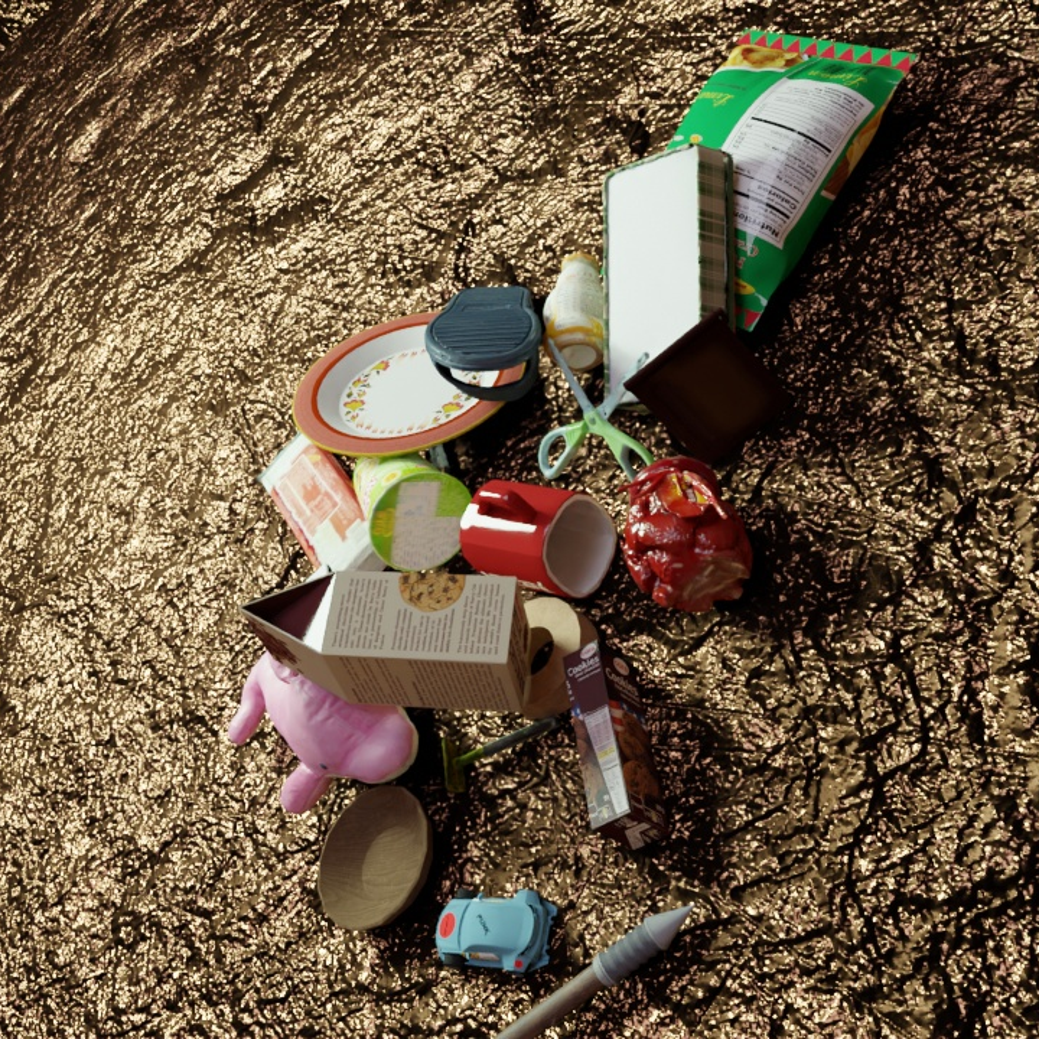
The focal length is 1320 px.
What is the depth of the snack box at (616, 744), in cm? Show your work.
Edges: (595, 640), (633, 849)
Actual size across the view ~ 15.4 cm
Size in the image = sqrt((633 - 595)**2 + (849 - 640)**2) = 212 px
Depth = focal length * actual size / size in the image = 1320 * 15.4 / 212 = 95.9 cm
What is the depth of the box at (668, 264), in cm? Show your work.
Edges: (719, 150), (610, 383)
Actual size across the view ~ 21.0 cm
Size in the image = sqrt((719 - 610)**2 + (383 - 150)**2) = 257 px
Depth = focal length * actual size / size in the image = 1320 * 21.0 / 257 = 107.9 cm
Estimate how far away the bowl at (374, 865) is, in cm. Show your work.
Edges: (372, 788), (372, 928)
Actual size across the view ~ 11.2 cm
Size in the image = 928 - 788 = 140 px
Depth = focal length * actual size / size in the image = 1320 * 11.2 / 140 = 105.6 cm
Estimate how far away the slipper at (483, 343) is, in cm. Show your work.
Edges: (424, 340), (542, 340)
Actual size across the view ~ 10.7 cm
Size in the image = 542 - 424 = 118 px
Depth = focal length * actual size / size in the image = 1320 * 10.7 / 118 = 119.7 cm
